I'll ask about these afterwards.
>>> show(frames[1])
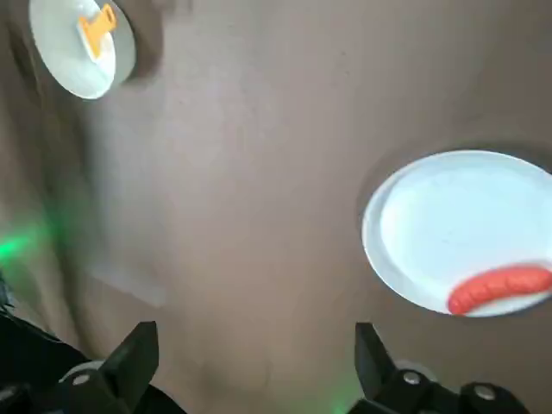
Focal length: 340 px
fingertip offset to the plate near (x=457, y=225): right: 18.5 centimeters, up: 1.8 centimeters and forward: 17.4 centimeters
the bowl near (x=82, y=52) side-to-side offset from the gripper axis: left: 23.2 centimeters
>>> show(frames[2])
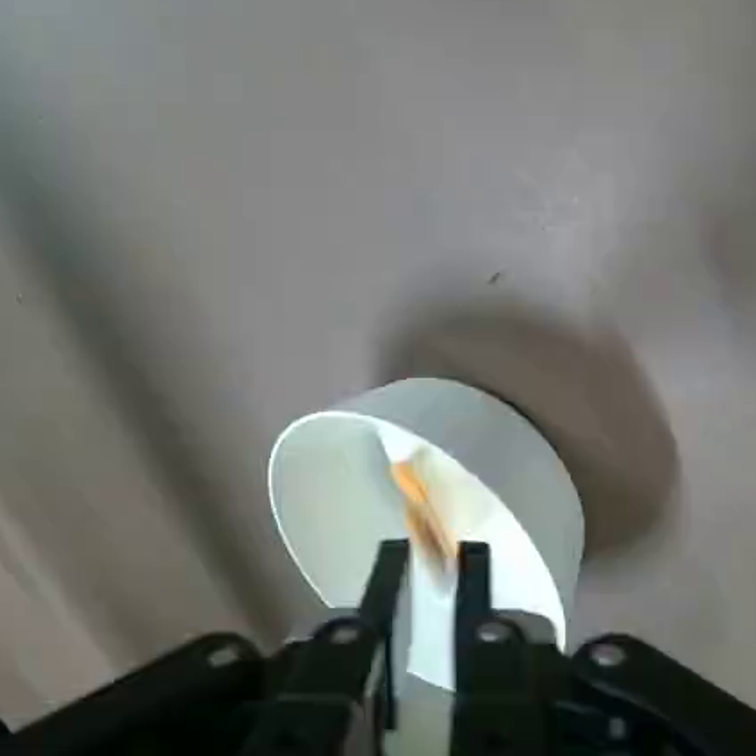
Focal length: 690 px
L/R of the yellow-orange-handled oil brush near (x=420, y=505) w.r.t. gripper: left
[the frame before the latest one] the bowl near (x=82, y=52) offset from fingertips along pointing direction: 27.8 centimeters
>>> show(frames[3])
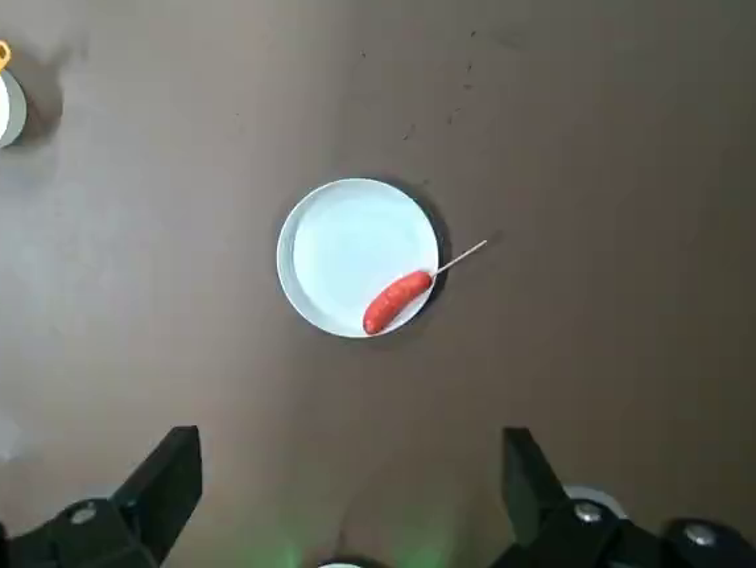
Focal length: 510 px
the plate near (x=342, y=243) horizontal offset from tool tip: left: 4.0 centimeters
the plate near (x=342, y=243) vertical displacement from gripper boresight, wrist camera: up: 1.5 centimeters
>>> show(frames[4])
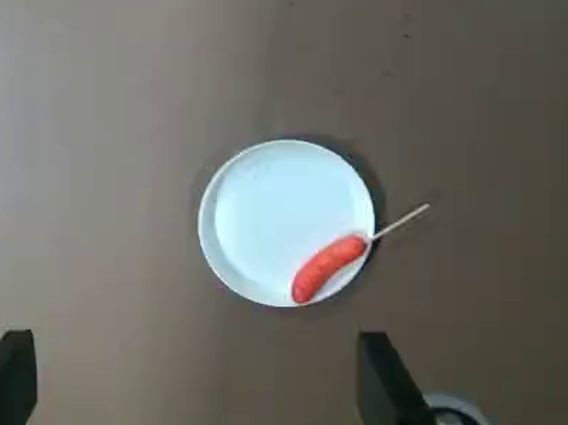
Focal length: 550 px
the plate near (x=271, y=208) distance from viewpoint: 57.8 centimeters
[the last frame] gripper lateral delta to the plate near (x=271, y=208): right: 5.0 centimeters
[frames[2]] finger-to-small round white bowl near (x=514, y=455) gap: 6.2 centimeters
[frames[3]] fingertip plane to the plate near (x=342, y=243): 43.6 centimeters
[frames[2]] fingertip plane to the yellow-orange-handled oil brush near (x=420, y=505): 9.9 centimeters
